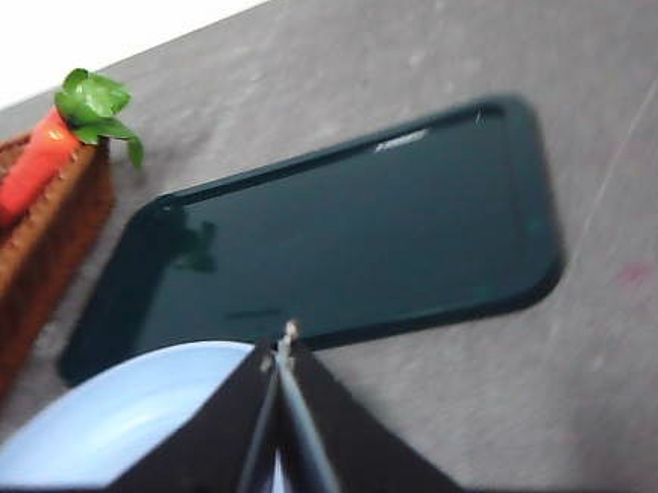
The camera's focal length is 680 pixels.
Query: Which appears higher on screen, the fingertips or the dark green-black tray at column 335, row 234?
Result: the dark green-black tray at column 335, row 234
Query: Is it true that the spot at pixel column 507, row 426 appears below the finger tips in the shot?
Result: yes
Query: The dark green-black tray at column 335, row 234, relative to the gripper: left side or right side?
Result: right
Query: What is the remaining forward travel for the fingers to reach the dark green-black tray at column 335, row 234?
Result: approx. 22.1cm
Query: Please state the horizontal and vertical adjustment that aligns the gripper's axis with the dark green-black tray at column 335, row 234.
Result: right 3.1cm / down 6.4cm
